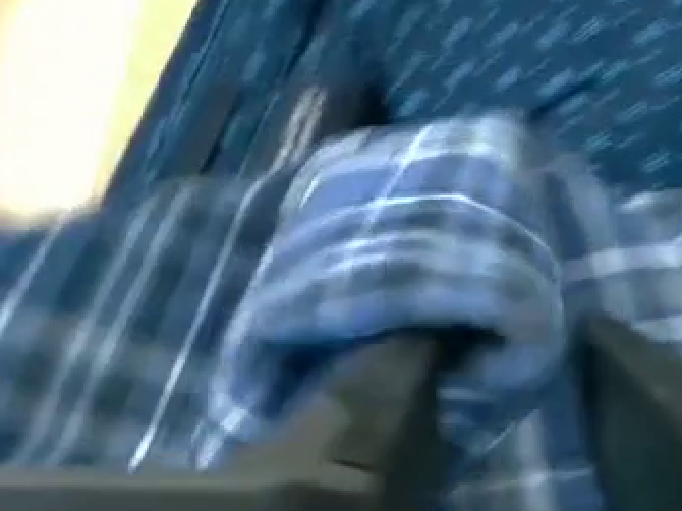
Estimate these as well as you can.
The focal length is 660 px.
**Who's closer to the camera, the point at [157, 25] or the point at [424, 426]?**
the point at [424, 426]

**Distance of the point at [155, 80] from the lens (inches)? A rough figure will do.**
approx. 10 inches

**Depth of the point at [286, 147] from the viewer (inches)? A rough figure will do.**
approx. 8 inches

